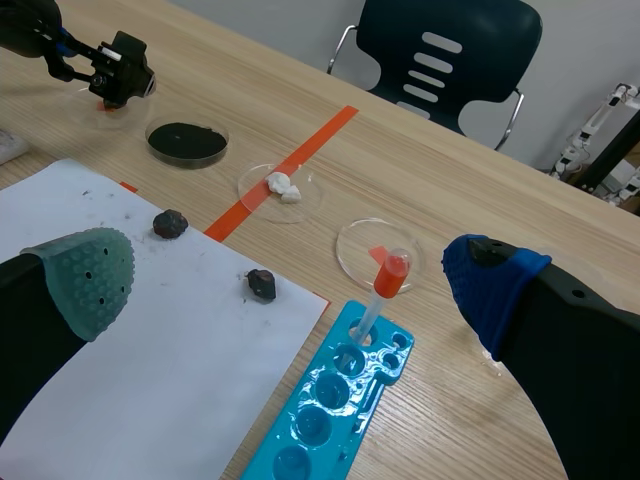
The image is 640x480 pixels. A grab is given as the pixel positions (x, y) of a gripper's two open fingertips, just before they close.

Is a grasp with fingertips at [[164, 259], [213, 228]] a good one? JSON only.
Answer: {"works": false, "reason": "misses"}

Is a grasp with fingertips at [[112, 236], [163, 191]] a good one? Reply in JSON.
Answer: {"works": false, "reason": "misses"}

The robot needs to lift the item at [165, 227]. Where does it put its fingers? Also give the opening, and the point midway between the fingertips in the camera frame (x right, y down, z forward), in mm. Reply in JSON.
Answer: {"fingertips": [[137, 217], [202, 241]], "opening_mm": 64, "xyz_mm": [-140, -8, 351]}

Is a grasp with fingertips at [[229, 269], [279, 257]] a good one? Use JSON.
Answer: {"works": false, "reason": "misses"}

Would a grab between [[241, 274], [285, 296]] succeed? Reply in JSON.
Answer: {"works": true}

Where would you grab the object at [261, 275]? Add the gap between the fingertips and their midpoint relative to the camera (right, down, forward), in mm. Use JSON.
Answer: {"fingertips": [[234, 284], [287, 291]], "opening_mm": 45, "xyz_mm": [-55, 42, 331]}

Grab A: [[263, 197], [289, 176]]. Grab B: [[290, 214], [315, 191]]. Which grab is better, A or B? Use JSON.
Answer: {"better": "A", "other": "slips"}

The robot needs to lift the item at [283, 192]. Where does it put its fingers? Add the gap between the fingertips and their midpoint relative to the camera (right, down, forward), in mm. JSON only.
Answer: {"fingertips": [[269, 199], [296, 182]], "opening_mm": 43, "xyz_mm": [-46, -50, 416]}

